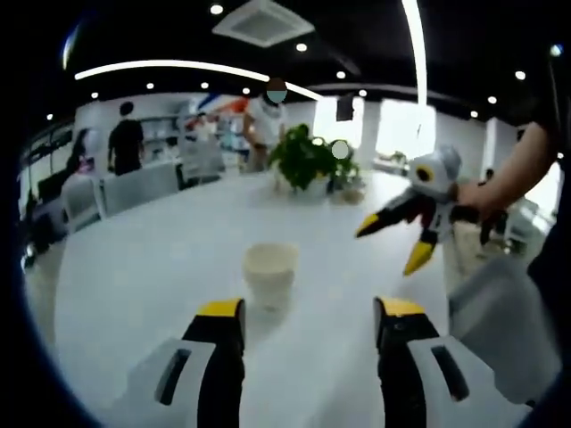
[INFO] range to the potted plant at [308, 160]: 721 mm
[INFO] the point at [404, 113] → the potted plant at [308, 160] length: 5006 mm
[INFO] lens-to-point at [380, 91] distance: 4143 mm
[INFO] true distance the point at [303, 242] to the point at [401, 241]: 309 mm
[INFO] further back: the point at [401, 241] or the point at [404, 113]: the point at [404, 113]
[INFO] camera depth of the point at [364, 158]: 5000 mm
